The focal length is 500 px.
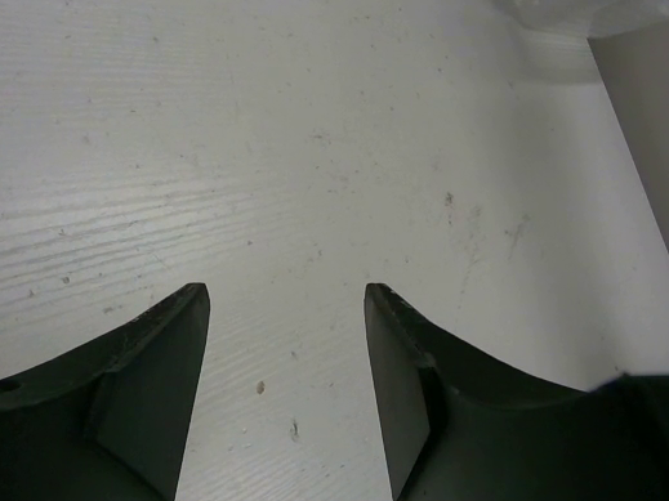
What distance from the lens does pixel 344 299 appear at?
0.281 meters

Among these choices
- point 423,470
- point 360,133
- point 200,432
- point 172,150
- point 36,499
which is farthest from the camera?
point 360,133

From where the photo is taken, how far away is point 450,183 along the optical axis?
369 mm

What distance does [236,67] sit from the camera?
269 millimetres

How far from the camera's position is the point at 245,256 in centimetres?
24.7

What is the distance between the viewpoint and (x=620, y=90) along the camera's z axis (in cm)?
64.6

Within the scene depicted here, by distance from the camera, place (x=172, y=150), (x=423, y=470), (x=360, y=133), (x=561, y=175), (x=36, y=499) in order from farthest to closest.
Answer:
(x=561, y=175) > (x=360, y=133) > (x=172, y=150) > (x=423, y=470) > (x=36, y=499)

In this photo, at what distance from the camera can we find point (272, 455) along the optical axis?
23.3 cm

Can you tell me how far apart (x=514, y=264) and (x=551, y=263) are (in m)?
0.056

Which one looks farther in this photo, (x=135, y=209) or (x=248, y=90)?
(x=248, y=90)

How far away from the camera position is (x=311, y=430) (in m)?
0.249

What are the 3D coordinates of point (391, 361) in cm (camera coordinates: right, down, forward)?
(1.2, 2.4, 11.0)

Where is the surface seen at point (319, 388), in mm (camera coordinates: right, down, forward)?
(-8, 70, 257)

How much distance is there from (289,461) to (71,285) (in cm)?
12.7

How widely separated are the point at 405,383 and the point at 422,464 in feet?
0.050

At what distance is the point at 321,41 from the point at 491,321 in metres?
0.223

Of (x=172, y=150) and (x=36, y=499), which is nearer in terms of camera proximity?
(x=36, y=499)

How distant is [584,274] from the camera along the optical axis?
0.468m

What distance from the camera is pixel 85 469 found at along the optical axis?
0.068 meters

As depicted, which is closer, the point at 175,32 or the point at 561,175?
the point at 175,32

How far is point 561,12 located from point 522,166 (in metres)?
0.176

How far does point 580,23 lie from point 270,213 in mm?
442

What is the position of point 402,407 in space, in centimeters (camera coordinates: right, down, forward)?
(1.3, 3.1, 10.0)
